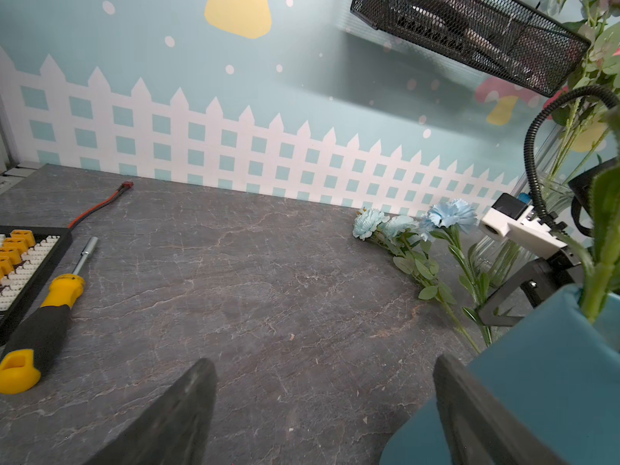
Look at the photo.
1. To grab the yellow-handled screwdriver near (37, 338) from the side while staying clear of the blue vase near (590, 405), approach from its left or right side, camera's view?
Left
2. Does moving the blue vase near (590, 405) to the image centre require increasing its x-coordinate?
No
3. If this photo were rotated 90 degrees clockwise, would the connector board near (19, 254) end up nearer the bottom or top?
Top
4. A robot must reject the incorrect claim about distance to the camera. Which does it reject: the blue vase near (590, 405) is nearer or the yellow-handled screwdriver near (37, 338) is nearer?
The yellow-handled screwdriver is nearer
